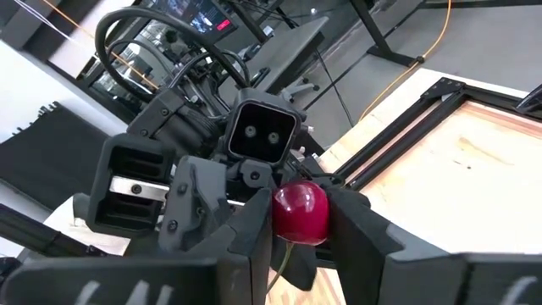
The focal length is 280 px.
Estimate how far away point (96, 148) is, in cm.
293.8
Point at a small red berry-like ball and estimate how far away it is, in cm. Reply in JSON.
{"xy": [300, 198], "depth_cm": 9.9}
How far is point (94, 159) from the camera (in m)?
2.874
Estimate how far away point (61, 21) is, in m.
2.735
